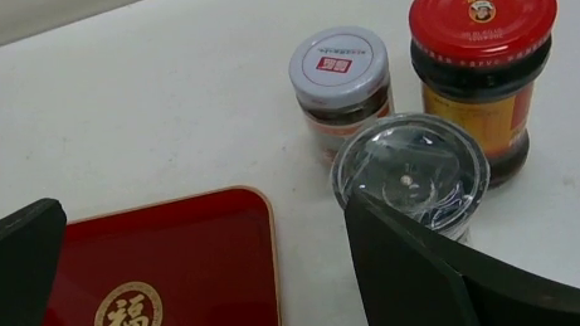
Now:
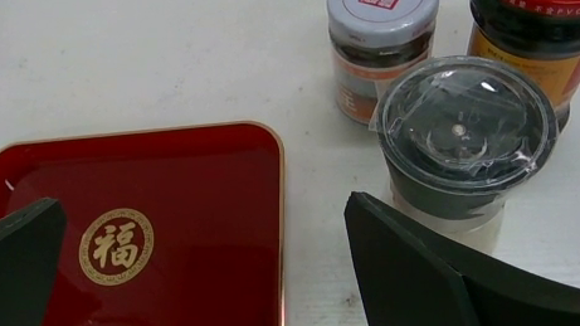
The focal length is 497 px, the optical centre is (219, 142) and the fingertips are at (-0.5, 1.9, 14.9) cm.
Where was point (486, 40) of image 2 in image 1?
[431, 92]
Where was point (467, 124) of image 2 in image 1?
[411, 174]
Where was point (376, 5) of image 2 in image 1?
[332, 70]
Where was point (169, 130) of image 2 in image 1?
[167, 202]
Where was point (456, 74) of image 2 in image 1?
[396, 132]
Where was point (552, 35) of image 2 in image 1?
[487, 82]
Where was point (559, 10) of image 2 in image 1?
[480, 63]
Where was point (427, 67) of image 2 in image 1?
[372, 127]
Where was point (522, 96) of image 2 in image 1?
[454, 144]
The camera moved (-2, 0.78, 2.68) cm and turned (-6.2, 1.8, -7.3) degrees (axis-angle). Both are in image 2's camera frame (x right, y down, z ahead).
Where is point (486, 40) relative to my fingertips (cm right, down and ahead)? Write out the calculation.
Match in image 1: (431, 92)
Lens distortion: small
Corrected for the turn = (431, 92) rotated by (6.2, -1.8, 7.3) degrees = (424, 65)
Disparity in x = 424 - 486 = -62 px
Pixels from centre = 424 - 219 = 205 px
Depth = (focal length · move right - pixels from centre · move ahead) / disparity = (497 · (-2) - 205 · 2.68) / (-62) = (-994 - 549.4) / (-62) = -1543.4 / (-62) = 24.9 cm
Right of the camera ≈ 13.6 cm
Down from the camera ≈ -5.1 cm
From the fingertips = (right, down, depth) - fingertips = (13.6, -5.1, 24.9) - (-0.5, 1.9, 14.9) = (14.1, -7.0, 10.0) cm
Between the fingers? no
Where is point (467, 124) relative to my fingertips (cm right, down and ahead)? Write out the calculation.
Match in image 1: (411, 174)
Lens distortion: small
Corrected for the turn = (411, 174) rotated by (6.2, -1.8, 7.3) degrees = (391, 143)
Disparity in x = 391 - 467 = -76 px
Pixels from centre = 391 - 219 = 172 px
Depth = (focal length · move right - pixels from centre · move ahead) / disparity = (497 · (-2) - 172 · 2.68) / (-76) = (-994 - 460.96) / (-76) = -1454.96 / (-76) = 19.1 cm
Right of the camera = (x - centre x) · depth / focal length = (467 - 219) · 19.1 / 497 = 9.5 cm
Down from the camera = (y - centre y) · depth / focal length = (124 - 142) · 19.1 / 497 = -0.7 cm
From the fingertips = (right, down, depth) - fingertips = (9.5, -0.7, 19.1) - (-0.5, 1.9, 14.9) = (10.0, -2.6, 4.2) cm
Between the fingers? no
